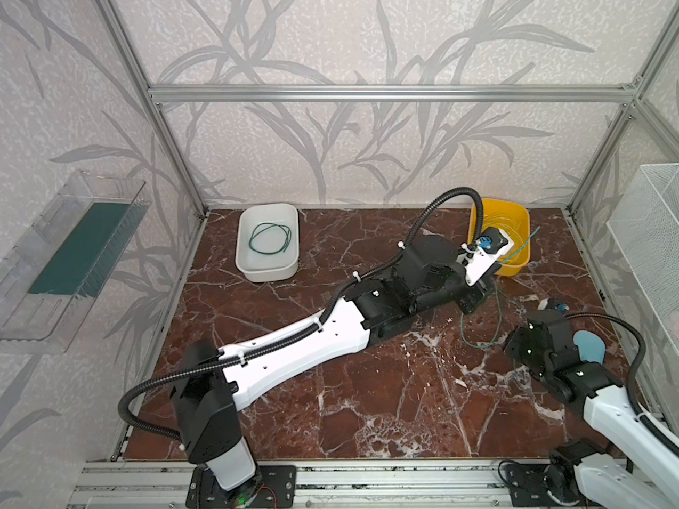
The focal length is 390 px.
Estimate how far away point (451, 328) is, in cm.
97.8
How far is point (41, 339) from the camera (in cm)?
54.2
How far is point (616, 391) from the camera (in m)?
0.568
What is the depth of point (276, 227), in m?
1.172
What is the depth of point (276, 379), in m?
0.470
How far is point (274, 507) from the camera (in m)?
0.726
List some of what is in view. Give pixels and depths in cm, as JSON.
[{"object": "white plastic bin", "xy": [267, 239], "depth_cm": 115.1}, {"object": "green cable coil", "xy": [261, 227], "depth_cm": 117.4}]
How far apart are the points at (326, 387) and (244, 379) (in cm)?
48.2
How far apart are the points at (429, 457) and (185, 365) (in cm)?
55.5
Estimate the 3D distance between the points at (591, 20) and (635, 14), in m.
0.089
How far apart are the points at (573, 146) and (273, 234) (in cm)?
90.6
